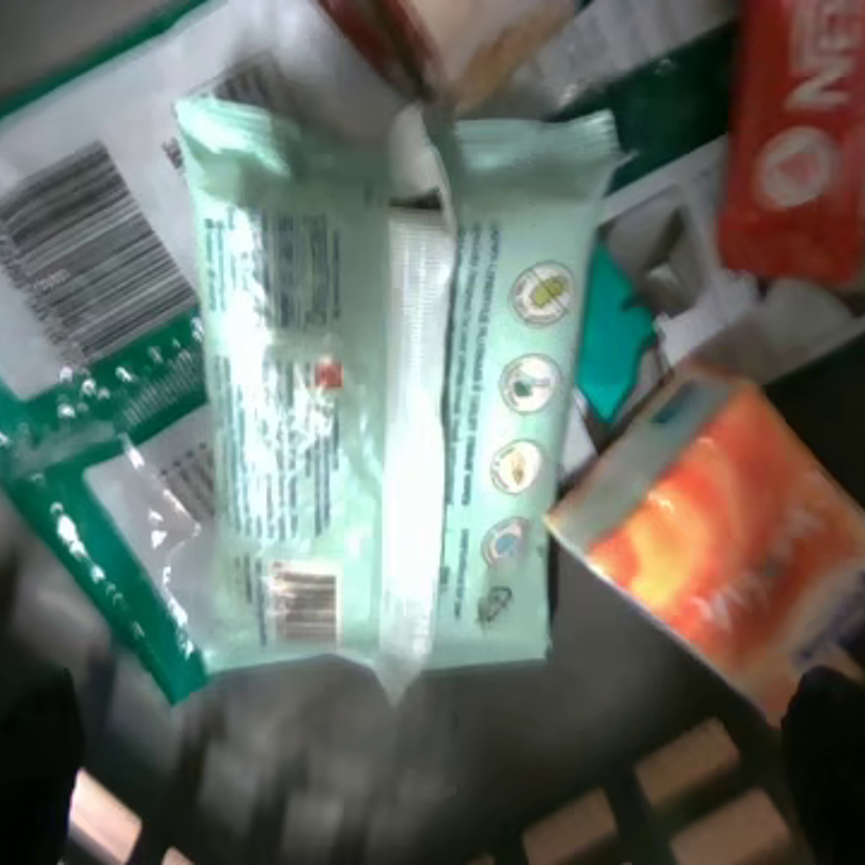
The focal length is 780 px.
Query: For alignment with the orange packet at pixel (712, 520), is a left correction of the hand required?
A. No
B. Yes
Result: A. No
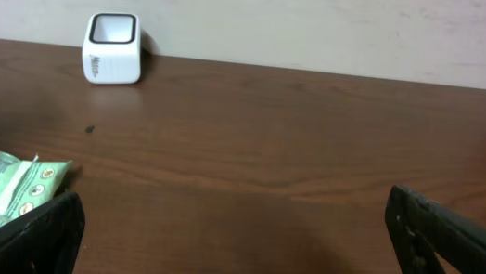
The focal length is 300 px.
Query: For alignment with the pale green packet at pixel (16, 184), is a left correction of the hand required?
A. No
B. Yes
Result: B. Yes
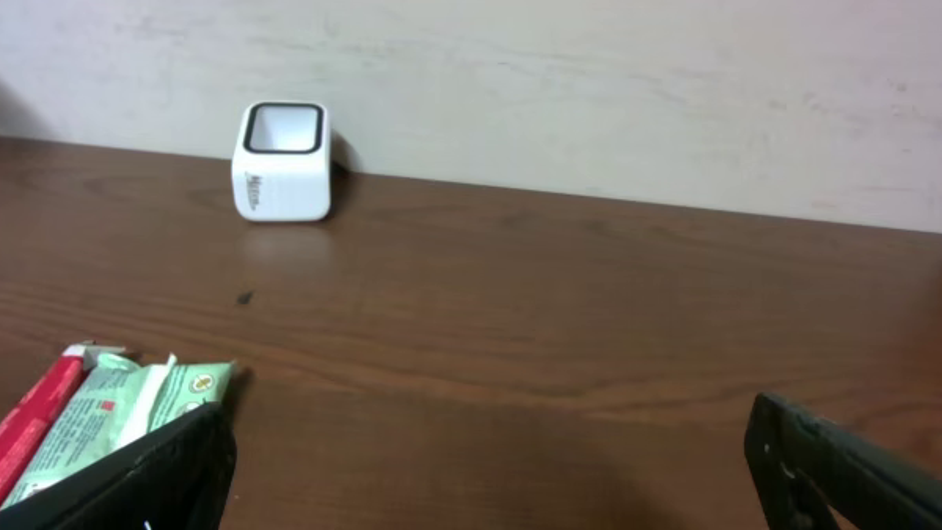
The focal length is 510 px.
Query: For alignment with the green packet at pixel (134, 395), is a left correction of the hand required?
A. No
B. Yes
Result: B. Yes
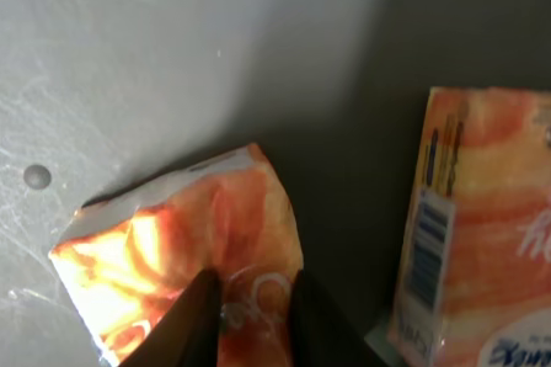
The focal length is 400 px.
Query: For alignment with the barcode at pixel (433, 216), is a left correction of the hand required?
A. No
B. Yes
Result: A. No
